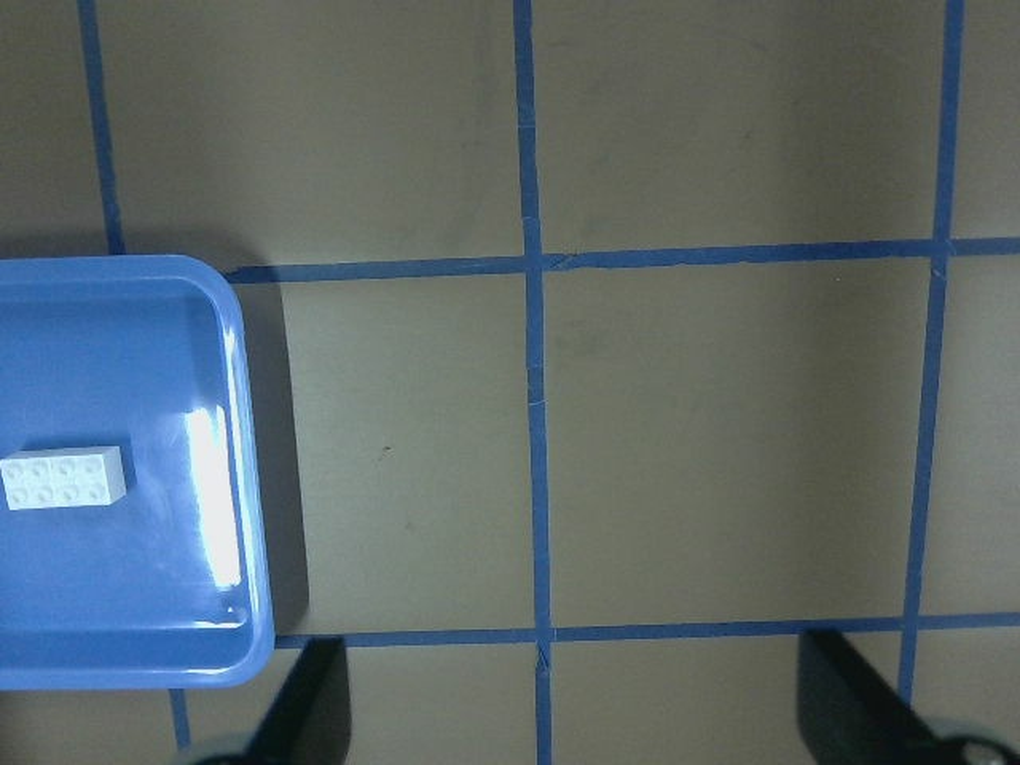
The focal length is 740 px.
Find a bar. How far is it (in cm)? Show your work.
Pixel: (59, 478)
Opposite edges: (61, 450), (65, 507)
Size in the image = √((65 − 61)² + (507 − 450)²) = 57 px
Real size ≈ 3.5 cm
Distance from the camera = focal length × real size ÷ size in the image = 740 × 3.5 ÷ 57 = 45.4 cm
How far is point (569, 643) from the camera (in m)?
0.486
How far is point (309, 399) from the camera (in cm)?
45.5
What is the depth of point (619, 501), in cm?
46.6
